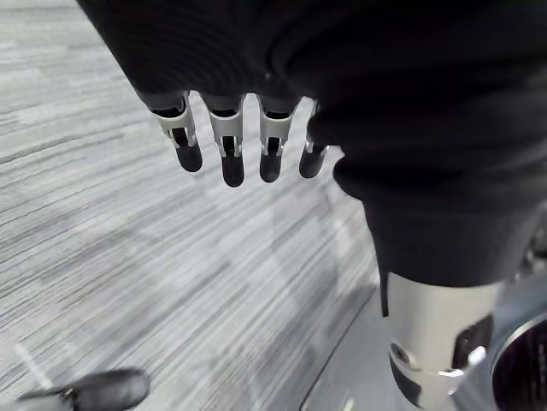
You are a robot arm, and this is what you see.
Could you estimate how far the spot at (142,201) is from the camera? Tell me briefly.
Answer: Somewhere near 53.9 cm.
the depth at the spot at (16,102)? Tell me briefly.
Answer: Somewhere near 50.9 cm.
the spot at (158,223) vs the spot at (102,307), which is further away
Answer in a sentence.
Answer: The spot at (158,223) is the more distant one.
